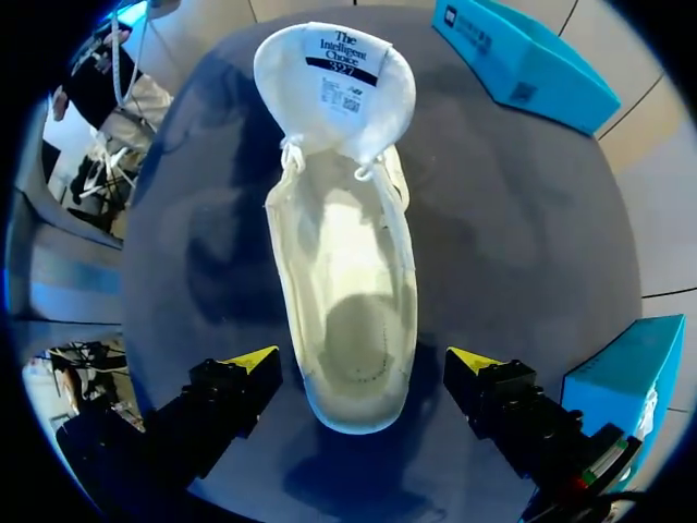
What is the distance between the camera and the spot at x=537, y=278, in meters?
0.206
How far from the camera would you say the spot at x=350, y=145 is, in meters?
0.128
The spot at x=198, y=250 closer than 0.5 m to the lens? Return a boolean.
True
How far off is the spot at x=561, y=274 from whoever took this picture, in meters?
0.206
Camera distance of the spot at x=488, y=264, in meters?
0.210
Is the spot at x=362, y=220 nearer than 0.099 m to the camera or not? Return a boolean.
False
